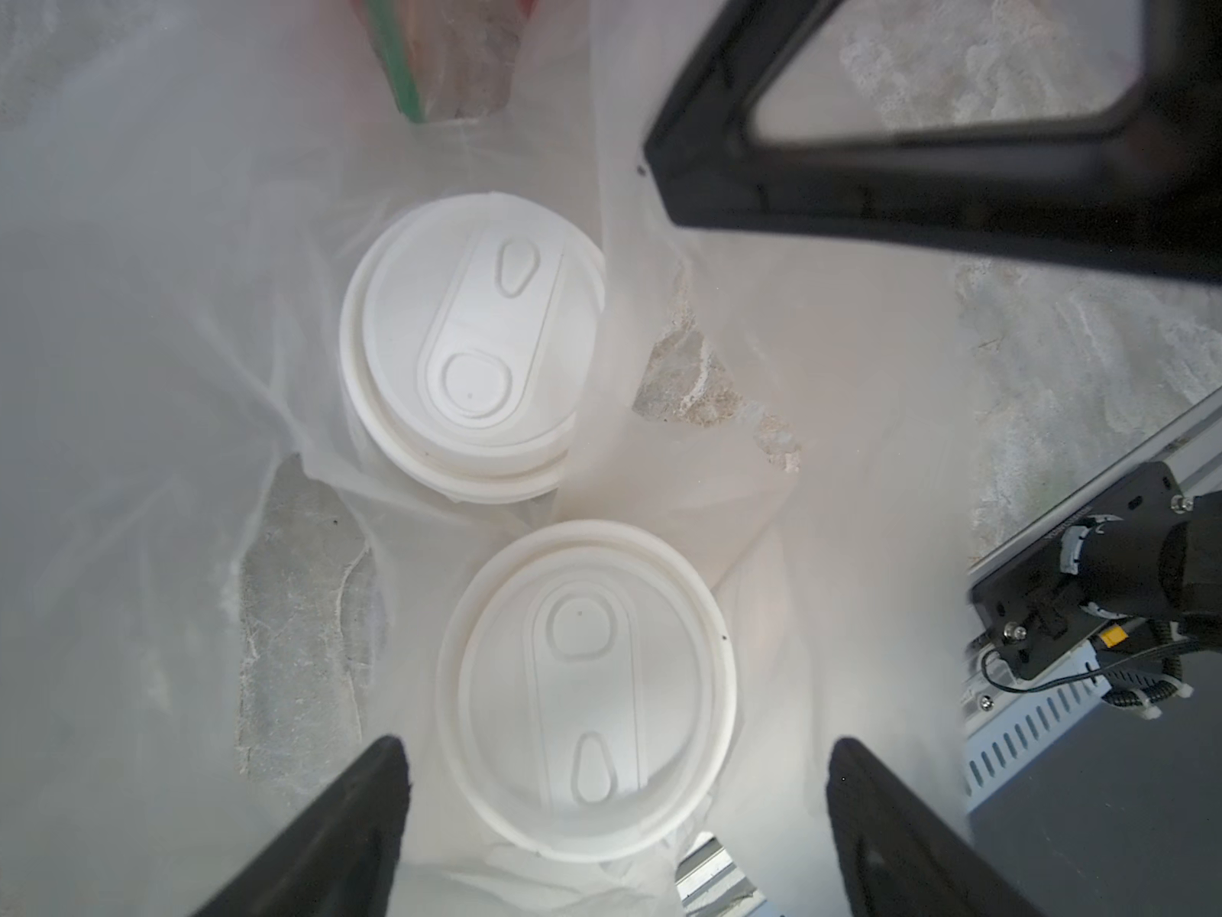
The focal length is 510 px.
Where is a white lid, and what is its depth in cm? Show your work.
Location: (588, 657)
Edge pixels: (437, 691), (735, 691)
Apparent size = 735 - 437 = 298 px
Physical size ≈ 8.2 cm
Depth = focal length · physical size / apparent size = 510 · 8.2 / 298 = 14.0 cm
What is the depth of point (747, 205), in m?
0.081
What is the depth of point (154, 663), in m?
0.278
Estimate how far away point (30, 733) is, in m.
0.266
